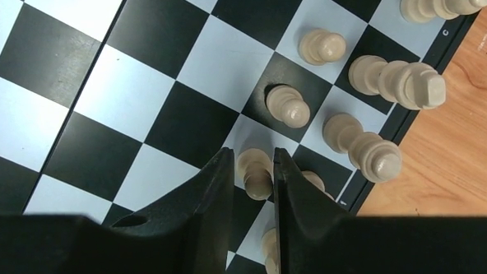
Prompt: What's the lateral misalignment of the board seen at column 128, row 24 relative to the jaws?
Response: Probably 51 mm to the left.

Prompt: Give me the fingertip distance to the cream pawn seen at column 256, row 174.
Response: I estimate 7 mm.

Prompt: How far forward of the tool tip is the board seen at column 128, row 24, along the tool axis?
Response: Still 38 mm.

